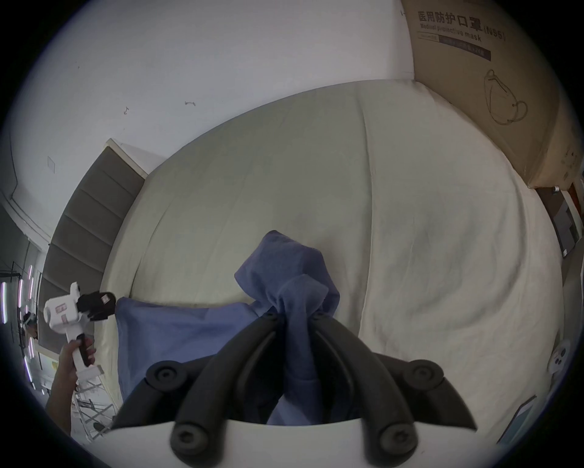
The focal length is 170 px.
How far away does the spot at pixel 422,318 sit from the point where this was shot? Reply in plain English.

The camera's distance to the spot at pixel 422,318 comes out to 12.5 cm.

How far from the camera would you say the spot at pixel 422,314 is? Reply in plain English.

The camera's distance to the spot at pixel 422,314 comes out to 12.7 cm.

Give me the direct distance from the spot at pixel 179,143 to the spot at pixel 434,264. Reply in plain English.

distance from the spot at pixel 179,143 to the spot at pixel 434,264 is roughly 102.9 cm

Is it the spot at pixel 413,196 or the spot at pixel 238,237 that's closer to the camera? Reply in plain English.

Checking the spot at pixel 413,196 against the spot at pixel 238,237, the one with less depth is the spot at pixel 413,196.

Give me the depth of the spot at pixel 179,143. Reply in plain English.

Looking through the camera, the spot at pixel 179,143 is about 67.8 cm away.

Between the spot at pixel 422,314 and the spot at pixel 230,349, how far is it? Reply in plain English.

As the crow flies, the spot at pixel 230,349 to the spot at pixel 422,314 is 17.1 cm.

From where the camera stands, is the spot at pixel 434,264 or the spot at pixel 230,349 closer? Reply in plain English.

In this photo, of the spot at pixel 434,264 and the spot at pixel 230,349, the one closer to the camera is the spot at pixel 230,349.

